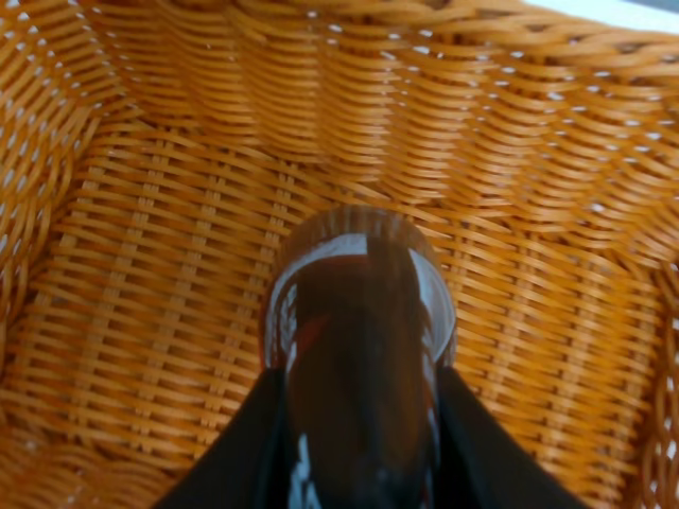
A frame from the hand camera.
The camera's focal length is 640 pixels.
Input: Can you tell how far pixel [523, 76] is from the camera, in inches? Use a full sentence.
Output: From where the picture was taken, pixel [523, 76] is about 6.9 inches away.
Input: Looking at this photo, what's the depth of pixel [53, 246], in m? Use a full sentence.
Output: The distance between the lens and pixel [53, 246] is 0.233 meters.
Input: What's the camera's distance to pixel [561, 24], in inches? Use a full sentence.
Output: The depth of pixel [561, 24] is 6.3 inches.
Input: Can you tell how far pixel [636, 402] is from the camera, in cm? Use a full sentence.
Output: In this image, the depth of pixel [636, 402] is roughly 22.2 centimeters.
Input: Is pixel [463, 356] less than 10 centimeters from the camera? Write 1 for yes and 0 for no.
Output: 0
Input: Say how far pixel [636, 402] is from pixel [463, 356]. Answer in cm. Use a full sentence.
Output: Measured point to point, pixel [636, 402] and pixel [463, 356] are 6.0 centimeters apart.
